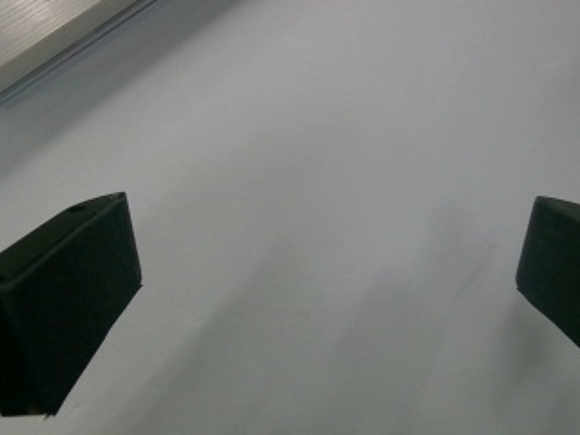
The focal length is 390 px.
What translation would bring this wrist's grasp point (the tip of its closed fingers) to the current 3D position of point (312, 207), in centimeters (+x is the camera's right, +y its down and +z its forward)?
(-0.5, -0.6, 3.0)

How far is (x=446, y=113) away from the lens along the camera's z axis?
0.503 ft

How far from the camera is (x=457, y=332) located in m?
0.115

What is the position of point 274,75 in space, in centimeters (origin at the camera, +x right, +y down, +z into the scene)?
(-0.7, -6.3, 17.5)

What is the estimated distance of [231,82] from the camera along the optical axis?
6.92 inches

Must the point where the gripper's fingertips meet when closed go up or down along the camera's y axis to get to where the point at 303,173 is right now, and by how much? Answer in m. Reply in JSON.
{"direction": "up", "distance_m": 0.019}

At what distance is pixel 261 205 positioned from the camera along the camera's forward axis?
14.4cm

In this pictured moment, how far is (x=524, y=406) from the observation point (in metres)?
0.103

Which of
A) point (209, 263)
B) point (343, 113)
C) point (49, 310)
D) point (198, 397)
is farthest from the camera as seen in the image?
point (343, 113)

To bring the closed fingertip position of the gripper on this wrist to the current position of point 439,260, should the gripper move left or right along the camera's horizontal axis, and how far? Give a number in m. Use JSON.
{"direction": "right", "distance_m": 0.035}

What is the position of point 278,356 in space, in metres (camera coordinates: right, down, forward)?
(-0.003, 0.042, 0.118)

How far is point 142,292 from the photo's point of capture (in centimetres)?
13.3

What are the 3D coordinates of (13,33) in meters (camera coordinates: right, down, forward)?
(-0.131, -0.087, 0.189)

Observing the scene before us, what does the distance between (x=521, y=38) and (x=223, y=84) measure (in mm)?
131

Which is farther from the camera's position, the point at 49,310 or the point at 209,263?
the point at 209,263

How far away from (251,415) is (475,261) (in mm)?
83

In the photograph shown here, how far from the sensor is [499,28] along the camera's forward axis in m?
0.171

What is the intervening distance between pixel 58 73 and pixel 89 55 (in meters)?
0.017

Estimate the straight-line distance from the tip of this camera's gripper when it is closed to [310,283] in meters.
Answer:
0.026

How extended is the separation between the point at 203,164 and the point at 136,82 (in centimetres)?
6.2

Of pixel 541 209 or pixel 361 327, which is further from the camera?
pixel 361 327

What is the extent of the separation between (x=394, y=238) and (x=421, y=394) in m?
0.048

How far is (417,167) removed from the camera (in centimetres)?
14.3

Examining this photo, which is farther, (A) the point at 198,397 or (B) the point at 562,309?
(A) the point at 198,397

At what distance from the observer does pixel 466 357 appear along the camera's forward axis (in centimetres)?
11.1

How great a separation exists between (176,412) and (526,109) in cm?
16.3

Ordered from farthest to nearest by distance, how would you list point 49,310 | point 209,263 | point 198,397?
point 209,263 → point 198,397 → point 49,310
